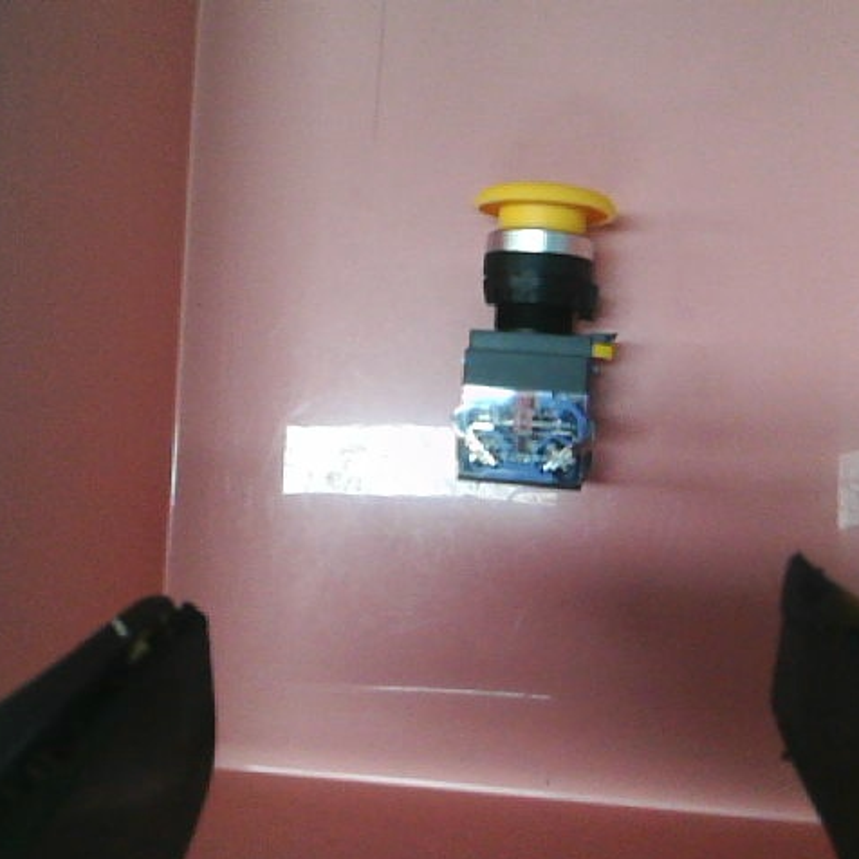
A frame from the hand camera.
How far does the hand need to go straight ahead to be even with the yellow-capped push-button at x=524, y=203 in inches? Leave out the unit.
5.6

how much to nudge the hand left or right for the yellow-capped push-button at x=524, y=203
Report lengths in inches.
right 0.4

